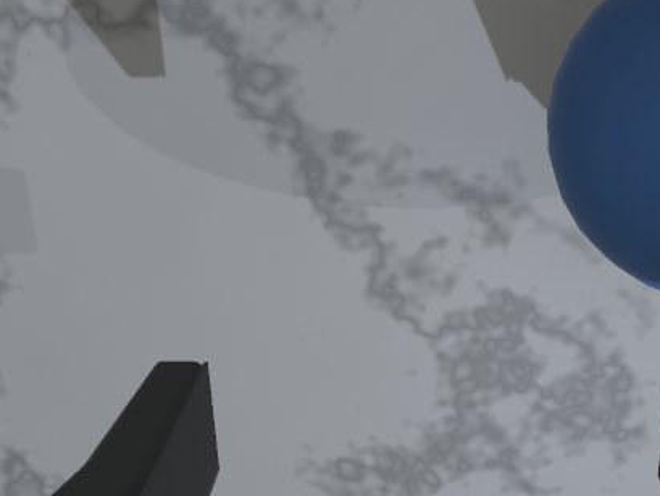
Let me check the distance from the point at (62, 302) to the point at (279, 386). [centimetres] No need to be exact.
6 centimetres.

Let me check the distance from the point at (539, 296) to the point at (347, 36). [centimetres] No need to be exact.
8 centimetres.

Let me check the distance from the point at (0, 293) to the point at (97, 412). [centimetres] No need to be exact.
4 centimetres.

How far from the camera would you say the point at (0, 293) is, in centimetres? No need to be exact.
23 centimetres.

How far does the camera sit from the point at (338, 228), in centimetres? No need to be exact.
21 centimetres.

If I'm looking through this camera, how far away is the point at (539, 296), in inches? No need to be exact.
8 inches.

